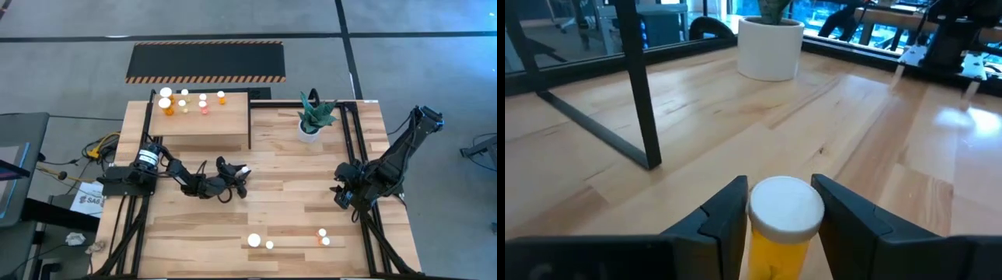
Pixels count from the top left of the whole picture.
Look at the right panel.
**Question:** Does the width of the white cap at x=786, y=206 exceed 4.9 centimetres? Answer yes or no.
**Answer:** no

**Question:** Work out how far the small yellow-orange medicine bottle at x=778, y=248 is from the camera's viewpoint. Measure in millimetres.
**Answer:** 85 millimetres

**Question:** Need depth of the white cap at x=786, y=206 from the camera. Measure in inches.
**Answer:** 3 inches

